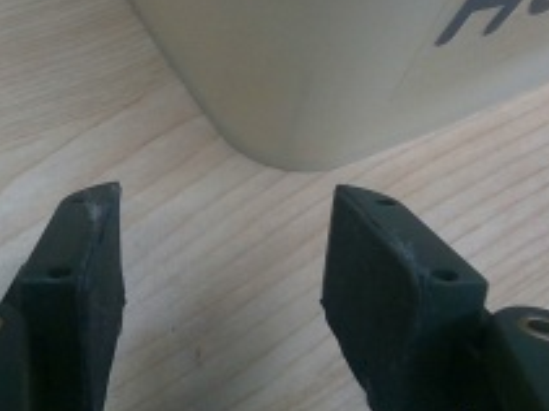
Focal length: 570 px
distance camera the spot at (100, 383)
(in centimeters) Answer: 8.1 centimeters
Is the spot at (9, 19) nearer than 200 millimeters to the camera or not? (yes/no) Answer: yes
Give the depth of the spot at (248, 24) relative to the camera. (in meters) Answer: 0.119 meters
